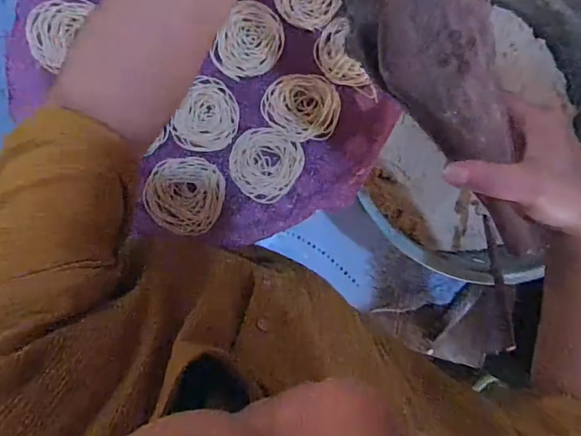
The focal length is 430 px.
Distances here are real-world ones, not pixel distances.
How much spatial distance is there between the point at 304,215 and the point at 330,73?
0.487 ft

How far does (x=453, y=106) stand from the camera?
0.262 meters

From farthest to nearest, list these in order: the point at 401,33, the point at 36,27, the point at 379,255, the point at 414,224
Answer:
the point at 379,255, the point at 414,224, the point at 36,27, the point at 401,33

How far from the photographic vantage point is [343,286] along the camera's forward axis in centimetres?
67.1

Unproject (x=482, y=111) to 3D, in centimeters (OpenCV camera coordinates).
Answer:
(11.6, -6.5, 26.3)

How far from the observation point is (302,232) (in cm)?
65.2

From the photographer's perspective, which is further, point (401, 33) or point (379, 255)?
point (379, 255)

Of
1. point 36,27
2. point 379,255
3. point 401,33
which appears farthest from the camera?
point 379,255

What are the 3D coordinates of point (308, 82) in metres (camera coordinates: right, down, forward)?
(0.018, -0.137, 0.431)

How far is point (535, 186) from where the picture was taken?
0.286 meters

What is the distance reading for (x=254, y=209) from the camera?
42.7 cm

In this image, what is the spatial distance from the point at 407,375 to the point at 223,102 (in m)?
0.305

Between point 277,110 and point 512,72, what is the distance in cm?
36.8

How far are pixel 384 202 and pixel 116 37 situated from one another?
15.73 inches

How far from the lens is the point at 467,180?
27.8 cm

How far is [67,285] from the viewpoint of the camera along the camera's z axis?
235mm

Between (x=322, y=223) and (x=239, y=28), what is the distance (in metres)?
0.318

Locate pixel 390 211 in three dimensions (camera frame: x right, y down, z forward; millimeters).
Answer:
(132, -10, 576)

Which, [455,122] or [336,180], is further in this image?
[336,180]

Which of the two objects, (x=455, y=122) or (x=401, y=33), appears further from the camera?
(x=455, y=122)

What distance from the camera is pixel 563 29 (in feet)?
1.967

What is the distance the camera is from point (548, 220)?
292 mm

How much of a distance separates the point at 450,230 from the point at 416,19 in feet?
1.351
